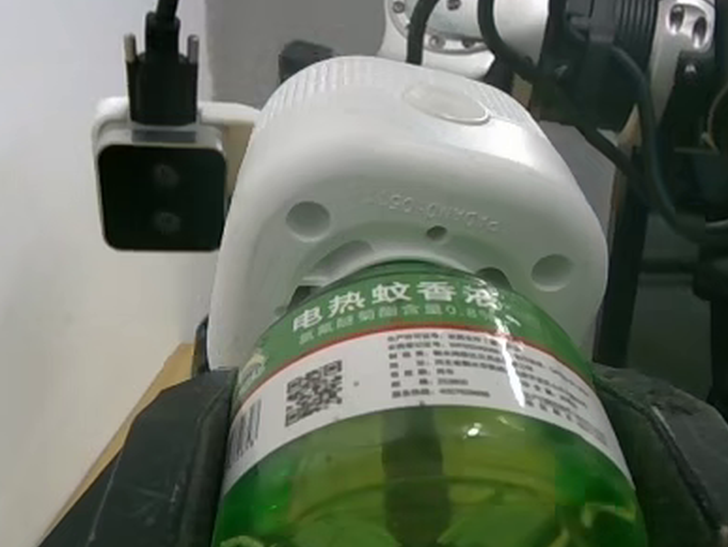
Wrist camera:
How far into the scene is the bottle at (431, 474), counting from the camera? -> That's 6.2 centimeters.
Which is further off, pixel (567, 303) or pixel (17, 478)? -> Farther: pixel (17, 478)
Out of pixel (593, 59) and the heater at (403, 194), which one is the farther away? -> Pixel (593, 59), it's more distant.
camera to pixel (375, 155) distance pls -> That's 9.6 centimeters.
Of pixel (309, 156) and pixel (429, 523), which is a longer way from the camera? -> The more distant is pixel (309, 156).
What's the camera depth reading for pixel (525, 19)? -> 27.8 centimeters.
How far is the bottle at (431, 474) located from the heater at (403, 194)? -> About 4.5 centimeters.
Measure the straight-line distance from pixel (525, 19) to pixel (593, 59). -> That's roughly 2.9 centimeters.
